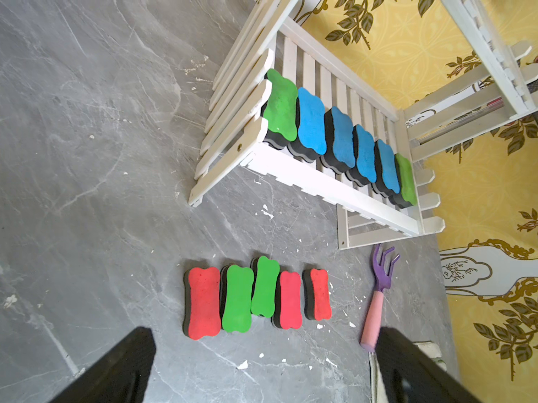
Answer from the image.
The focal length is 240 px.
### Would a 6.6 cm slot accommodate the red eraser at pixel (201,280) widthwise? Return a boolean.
True

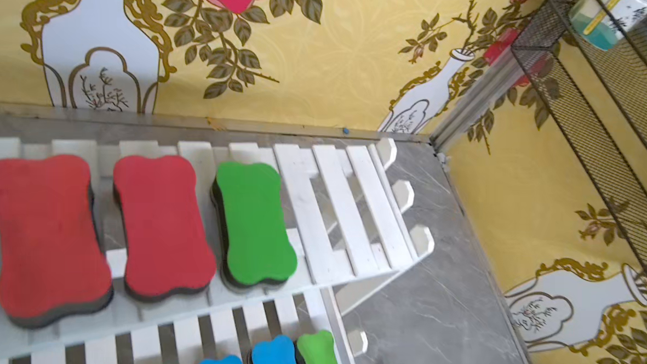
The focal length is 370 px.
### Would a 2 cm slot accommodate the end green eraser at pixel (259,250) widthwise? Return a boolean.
False

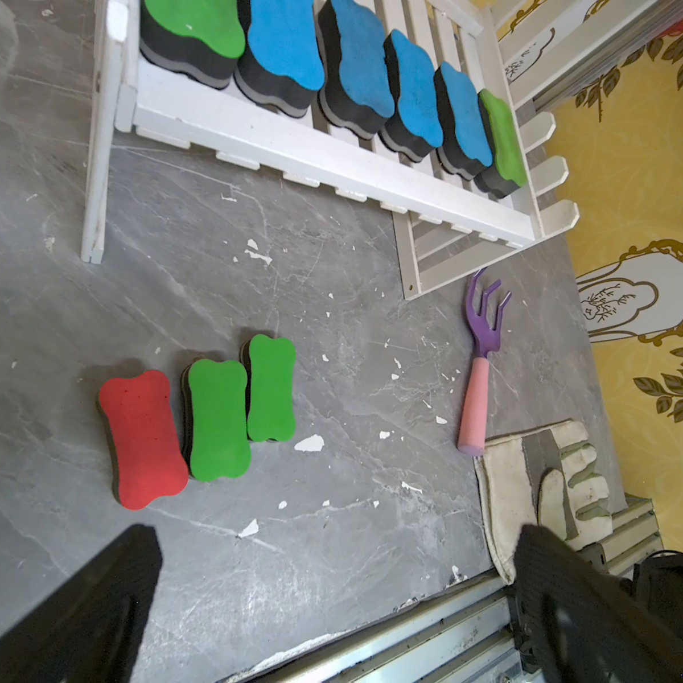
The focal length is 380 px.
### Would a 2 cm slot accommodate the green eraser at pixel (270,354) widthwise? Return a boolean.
False

